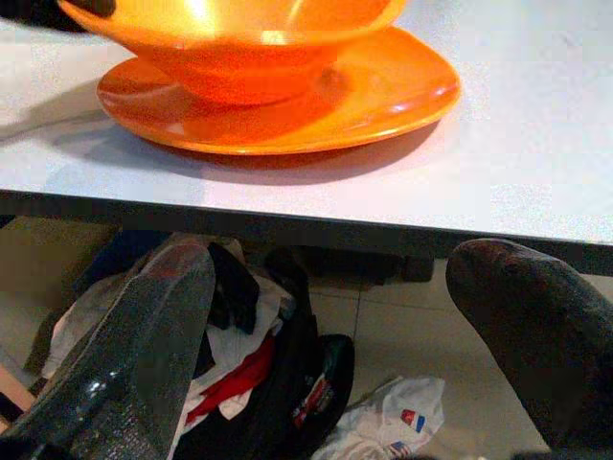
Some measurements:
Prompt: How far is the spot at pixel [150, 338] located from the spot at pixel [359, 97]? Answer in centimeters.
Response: 19.9 cm

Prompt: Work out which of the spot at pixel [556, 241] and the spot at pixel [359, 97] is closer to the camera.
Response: the spot at pixel [556, 241]

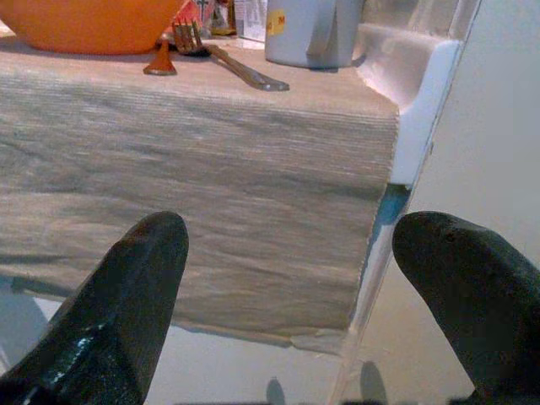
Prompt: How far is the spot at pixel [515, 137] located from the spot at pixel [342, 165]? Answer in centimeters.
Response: 7.5 cm

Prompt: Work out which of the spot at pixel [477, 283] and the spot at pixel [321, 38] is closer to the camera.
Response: the spot at pixel [477, 283]

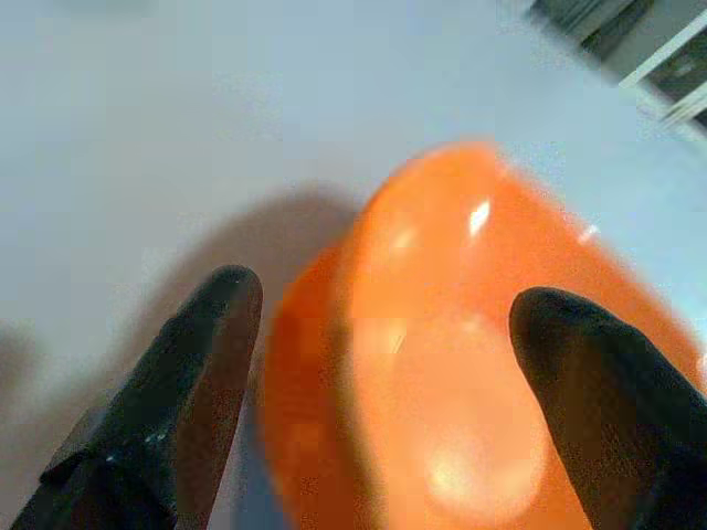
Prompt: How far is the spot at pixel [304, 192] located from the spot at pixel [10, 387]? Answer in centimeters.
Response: 13.1 cm

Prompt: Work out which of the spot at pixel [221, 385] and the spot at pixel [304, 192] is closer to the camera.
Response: the spot at pixel [221, 385]

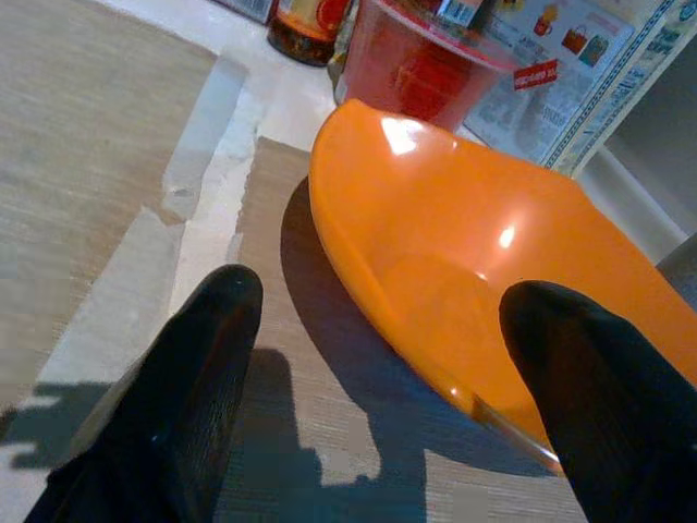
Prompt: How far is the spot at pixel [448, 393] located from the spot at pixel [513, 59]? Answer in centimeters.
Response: 35.9 cm

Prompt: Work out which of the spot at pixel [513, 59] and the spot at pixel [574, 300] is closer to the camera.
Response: the spot at pixel [574, 300]

